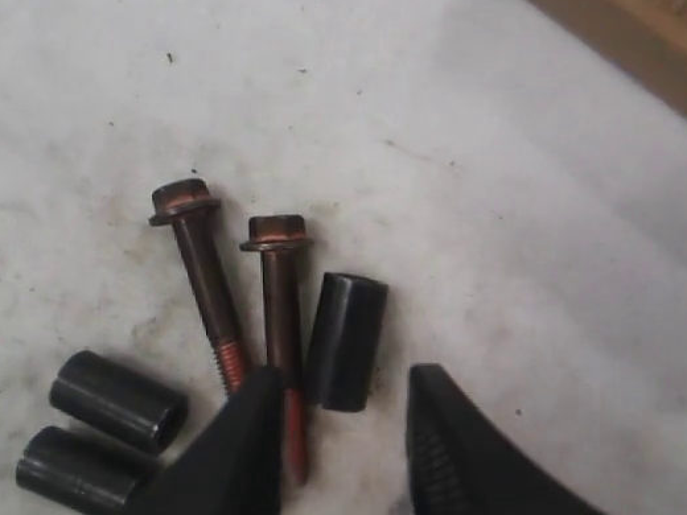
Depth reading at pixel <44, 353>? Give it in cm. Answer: about 20.3 cm
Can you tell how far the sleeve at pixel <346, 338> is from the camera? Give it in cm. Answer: about 16.8 cm
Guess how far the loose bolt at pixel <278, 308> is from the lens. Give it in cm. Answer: about 17.7 cm
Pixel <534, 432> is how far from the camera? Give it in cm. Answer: about 17.2 cm
